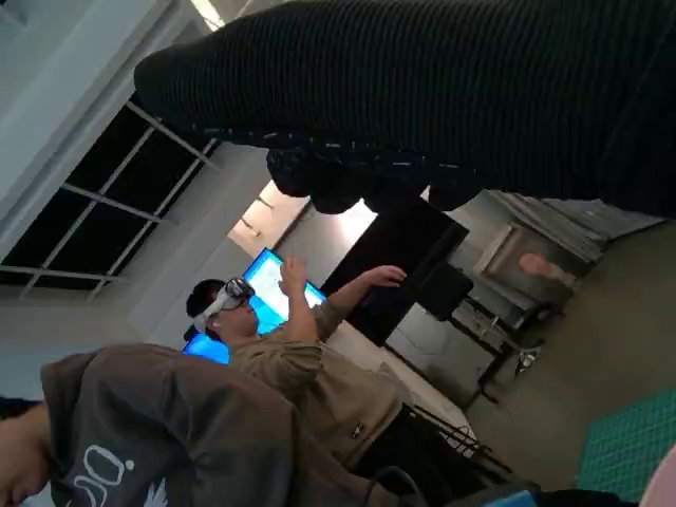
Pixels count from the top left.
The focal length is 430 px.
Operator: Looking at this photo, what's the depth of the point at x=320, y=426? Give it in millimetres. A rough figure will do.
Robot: 998
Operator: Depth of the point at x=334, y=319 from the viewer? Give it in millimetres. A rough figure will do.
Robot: 1261
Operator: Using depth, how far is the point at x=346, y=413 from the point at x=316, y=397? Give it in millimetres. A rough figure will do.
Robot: 85
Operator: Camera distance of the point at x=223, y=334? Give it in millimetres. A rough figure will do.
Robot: 1195
